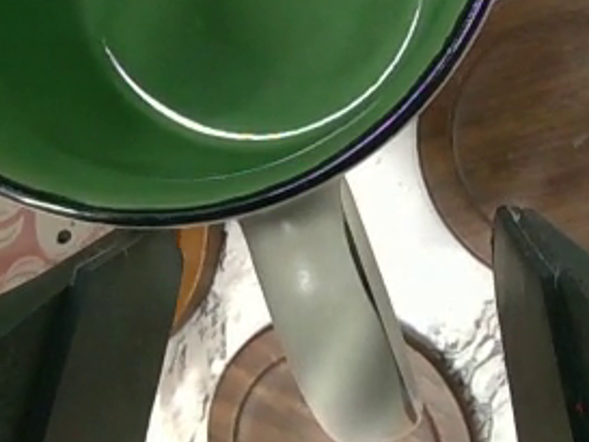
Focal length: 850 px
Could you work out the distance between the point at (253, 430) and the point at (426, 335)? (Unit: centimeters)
6.6 cm
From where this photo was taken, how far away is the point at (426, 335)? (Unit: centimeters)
26.5 cm
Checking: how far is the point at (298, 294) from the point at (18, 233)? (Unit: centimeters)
11.3 cm
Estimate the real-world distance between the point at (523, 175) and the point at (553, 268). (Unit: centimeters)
13.8 cm
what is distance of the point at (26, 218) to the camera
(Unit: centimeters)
22.1 cm
